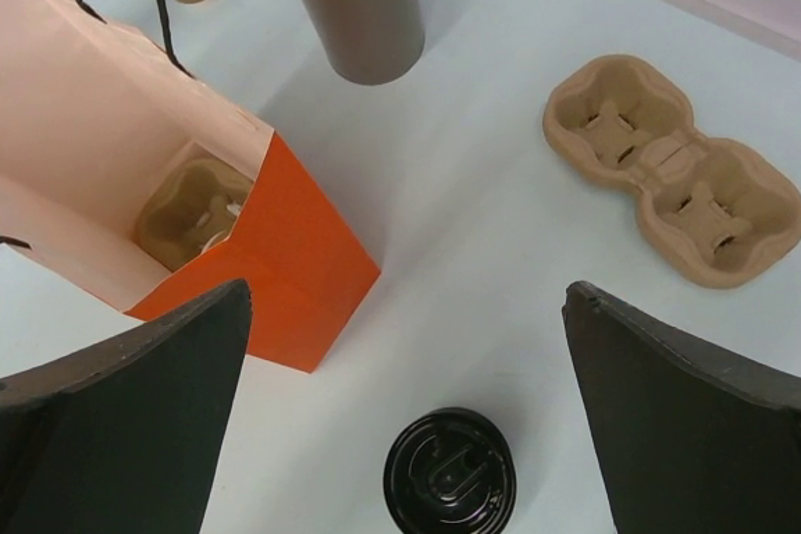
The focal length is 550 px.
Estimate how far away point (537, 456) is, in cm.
42.8
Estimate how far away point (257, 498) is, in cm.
44.8
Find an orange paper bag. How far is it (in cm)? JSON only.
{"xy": [81, 116], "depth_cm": 40.3}
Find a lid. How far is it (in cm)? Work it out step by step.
Pixel: (449, 477)
Endpoints: (385, 498), (513, 466)
Size in pixels = √((513 - 385)² + (498 - 466)²) = 132 px
Real size ≈ 8.9 cm
Distance = focal length · real size / size in pixels = 550 · 8.9 / 132 = 37.1 cm
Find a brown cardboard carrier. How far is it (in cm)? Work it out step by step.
Pixel: (718, 212)
Endpoints: (577, 73), (772, 263)
Size in pixels = √((772 - 577)² + (263 - 73)²) = 272 px
Real size ≈ 21.1 cm
Distance = focal length · real size / size in pixels = 550 · 21.1 / 272 = 42.7 cm
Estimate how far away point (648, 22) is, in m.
0.54
